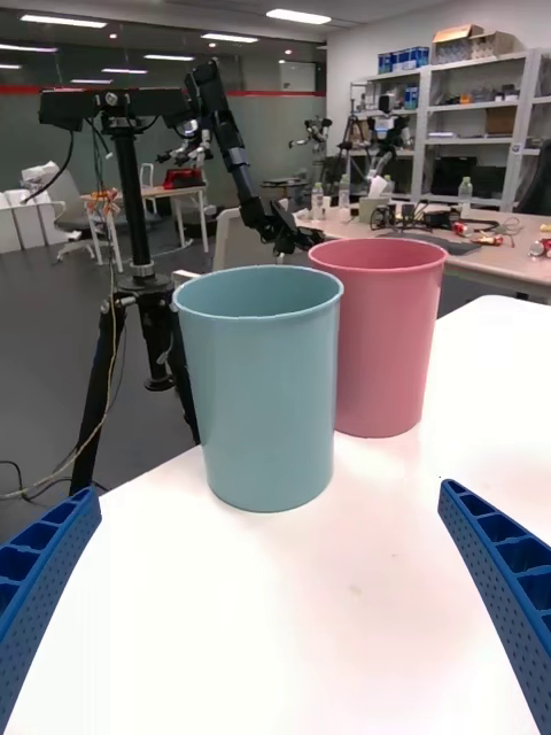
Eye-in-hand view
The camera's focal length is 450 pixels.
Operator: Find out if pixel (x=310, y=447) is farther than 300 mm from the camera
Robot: yep
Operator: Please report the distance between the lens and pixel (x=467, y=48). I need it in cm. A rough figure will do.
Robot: 593 cm
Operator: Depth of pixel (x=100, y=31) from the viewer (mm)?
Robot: 5949 mm
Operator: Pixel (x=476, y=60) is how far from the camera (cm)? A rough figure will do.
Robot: 585 cm
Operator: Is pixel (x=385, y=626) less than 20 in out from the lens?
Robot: yep
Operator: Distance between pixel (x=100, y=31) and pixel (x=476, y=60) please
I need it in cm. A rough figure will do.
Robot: 498 cm
